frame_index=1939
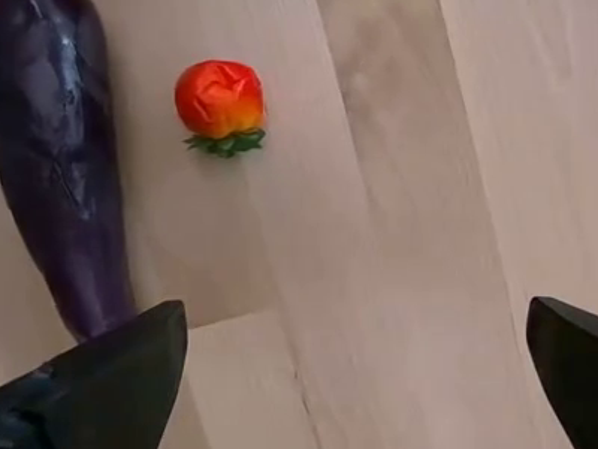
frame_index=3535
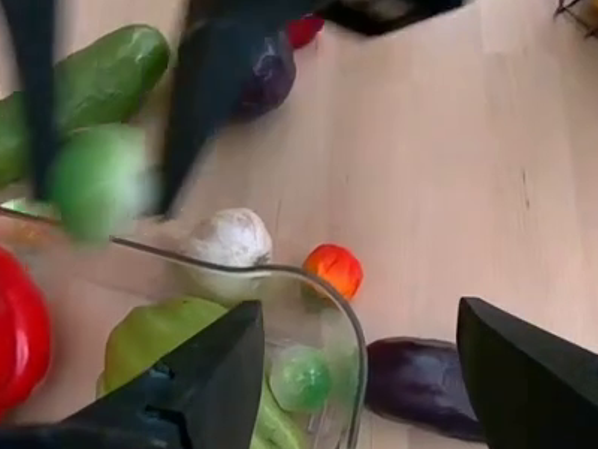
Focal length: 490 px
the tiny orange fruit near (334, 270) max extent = 3.0 centimetres
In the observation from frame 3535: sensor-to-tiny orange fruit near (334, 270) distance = 24.0 centimetres
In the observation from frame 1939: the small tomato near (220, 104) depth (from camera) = 17.1 centimetres
